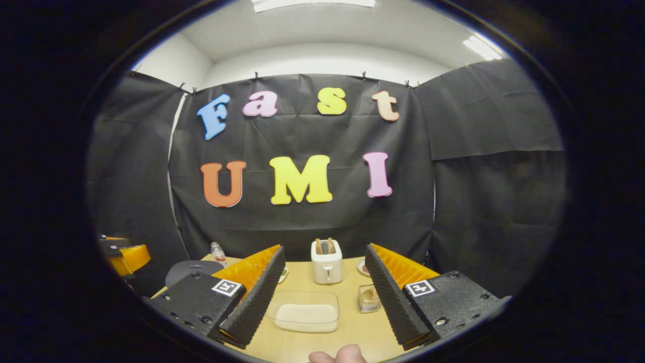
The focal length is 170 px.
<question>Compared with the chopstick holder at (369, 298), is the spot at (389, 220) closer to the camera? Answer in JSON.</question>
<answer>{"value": false}</answer>
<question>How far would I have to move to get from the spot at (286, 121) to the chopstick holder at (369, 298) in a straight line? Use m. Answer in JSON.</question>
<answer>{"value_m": 1.095}</answer>
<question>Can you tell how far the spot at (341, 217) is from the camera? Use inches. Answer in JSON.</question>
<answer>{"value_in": 37.6}</answer>
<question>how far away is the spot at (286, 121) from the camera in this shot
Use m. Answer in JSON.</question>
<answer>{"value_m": 0.928}</answer>
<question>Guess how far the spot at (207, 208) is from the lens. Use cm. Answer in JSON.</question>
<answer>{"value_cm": 82.9}</answer>
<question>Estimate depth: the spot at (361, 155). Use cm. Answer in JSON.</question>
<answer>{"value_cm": 100.3}</answer>
